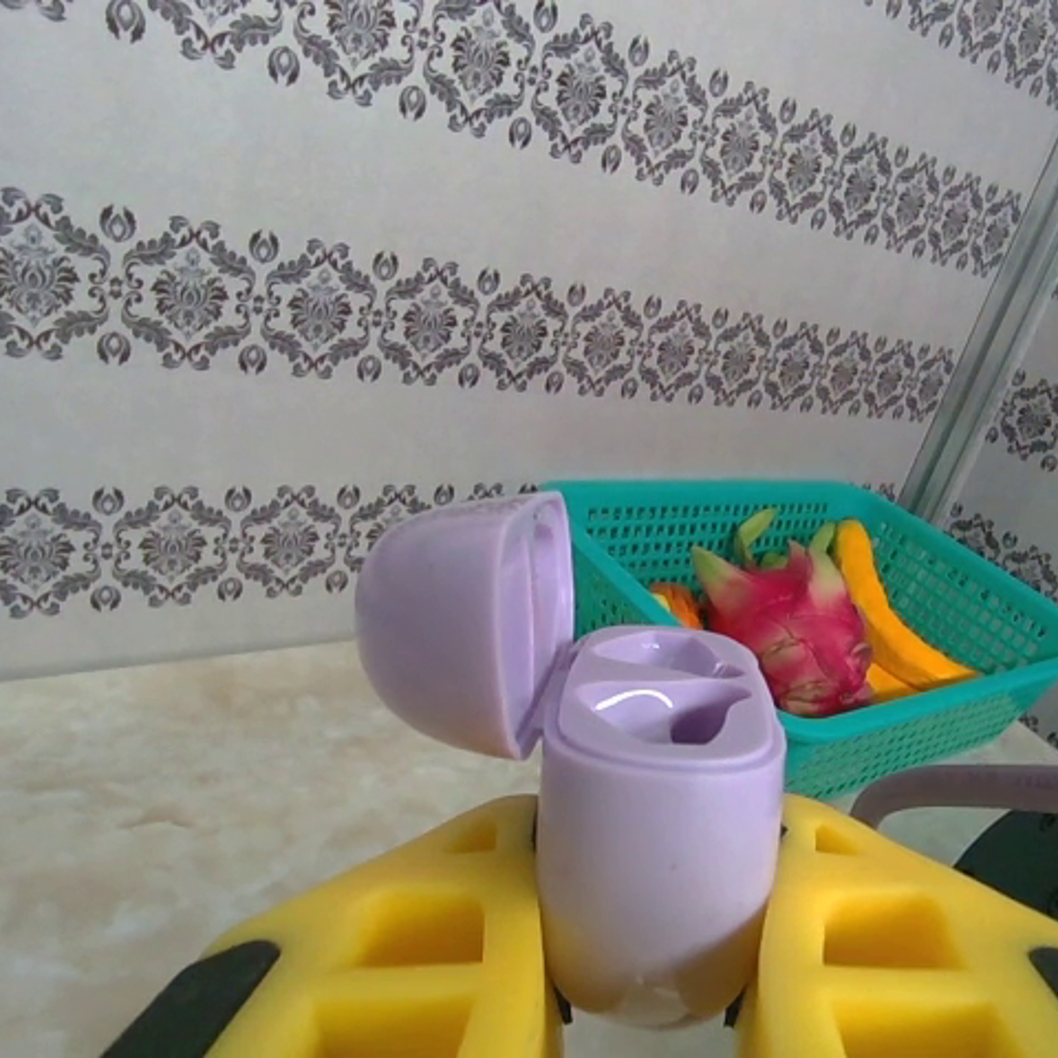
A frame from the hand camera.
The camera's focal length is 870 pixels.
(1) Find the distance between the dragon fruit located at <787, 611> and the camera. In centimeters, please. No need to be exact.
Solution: 54 cm
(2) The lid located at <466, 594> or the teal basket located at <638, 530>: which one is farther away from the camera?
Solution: The teal basket
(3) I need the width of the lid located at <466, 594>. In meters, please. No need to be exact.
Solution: 0.02 m
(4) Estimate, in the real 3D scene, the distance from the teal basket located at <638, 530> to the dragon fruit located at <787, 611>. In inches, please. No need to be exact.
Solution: 5 in
